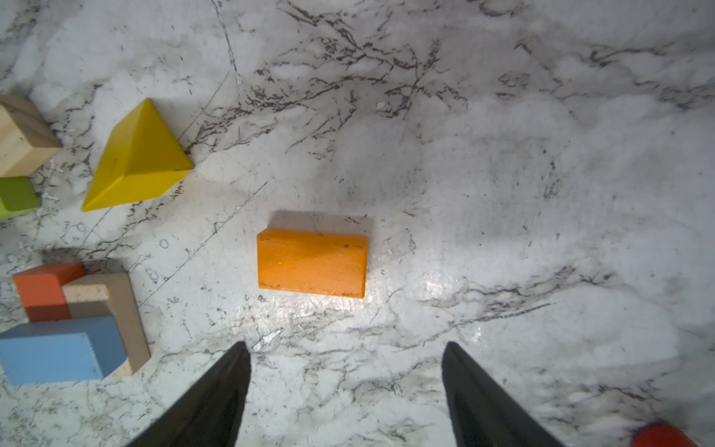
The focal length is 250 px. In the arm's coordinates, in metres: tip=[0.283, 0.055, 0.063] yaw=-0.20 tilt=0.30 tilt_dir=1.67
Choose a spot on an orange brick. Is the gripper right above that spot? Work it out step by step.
Orange brick: pixel (312, 263)
Spot straight below the gripper: (351, 304)
Gap right in the picture ≈ -0.020 m
Gap up in the picture ≈ 0.020 m
Picture right, in the arm's axes = (cos(yaw), sin(yaw)) = (cos(-0.20), sin(-0.20)) = (0.980, -0.199)
Picture up, in the arm's axes = (-sin(yaw), cos(yaw)) = (0.199, 0.980)
Move = gap right × picture right + gap up × picture up = -0.020 × (0.980, -0.199) + 0.020 × (0.199, 0.980) = (-0.016, 0.024) m
New position = tip + move = (0.283, 0.055) + (-0.016, 0.024) = (0.267, 0.079) m
Length of the move = √((-0.016)² + 0.024²) = 0.029 m
Lined up (within 0.02 m)? 0.029 ≥ 0.02, so no
